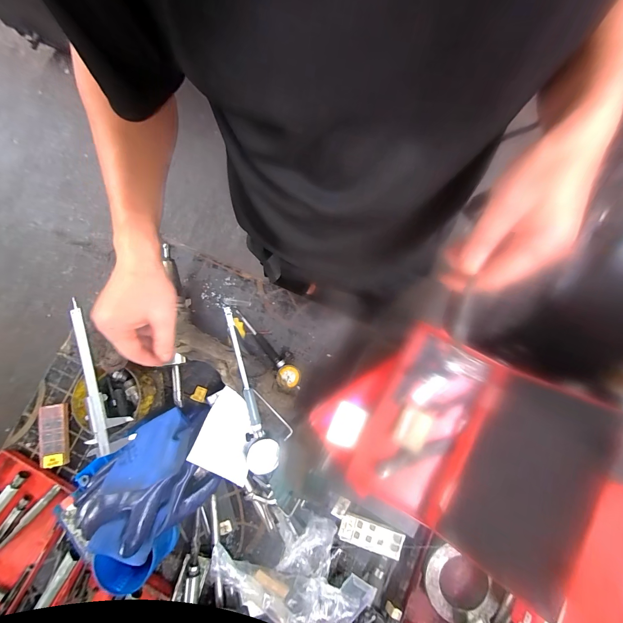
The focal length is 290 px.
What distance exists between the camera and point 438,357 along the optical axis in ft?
1.412

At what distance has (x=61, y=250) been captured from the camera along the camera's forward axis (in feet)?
4.188

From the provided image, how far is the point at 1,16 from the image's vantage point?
1251 millimetres

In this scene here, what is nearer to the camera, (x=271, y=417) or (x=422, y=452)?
(x=422, y=452)

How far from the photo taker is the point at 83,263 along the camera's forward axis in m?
1.300

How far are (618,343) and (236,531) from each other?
70.0cm

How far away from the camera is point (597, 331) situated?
20.29 inches

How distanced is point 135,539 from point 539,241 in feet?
1.844

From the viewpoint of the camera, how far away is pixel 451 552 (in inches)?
17.36

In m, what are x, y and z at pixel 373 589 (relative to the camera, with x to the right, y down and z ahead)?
(0.094, 0.420, 0.442)

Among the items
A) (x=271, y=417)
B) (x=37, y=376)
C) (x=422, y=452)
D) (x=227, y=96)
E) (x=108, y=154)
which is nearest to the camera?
(x=227, y=96)

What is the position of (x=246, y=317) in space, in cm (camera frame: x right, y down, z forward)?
(-11.6, 1.1, 52.5)

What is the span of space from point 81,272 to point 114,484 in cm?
123.3

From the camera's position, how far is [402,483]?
41.5cm

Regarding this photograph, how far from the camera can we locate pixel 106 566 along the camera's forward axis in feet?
1.330

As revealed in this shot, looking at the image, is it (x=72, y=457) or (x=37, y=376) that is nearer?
(x=72, y=457)

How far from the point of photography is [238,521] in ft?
1.560

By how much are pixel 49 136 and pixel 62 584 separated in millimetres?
1730

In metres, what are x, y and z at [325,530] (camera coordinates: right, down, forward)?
(0.022, 0.339, 0.452)

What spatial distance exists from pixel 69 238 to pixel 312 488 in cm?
150.6

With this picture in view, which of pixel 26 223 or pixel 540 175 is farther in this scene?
pixel 26 223

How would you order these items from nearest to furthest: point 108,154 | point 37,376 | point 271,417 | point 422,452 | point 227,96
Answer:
point 227,96
point 108,154
point 422,452
point 271,417
point 37,376

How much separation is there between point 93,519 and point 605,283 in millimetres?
899
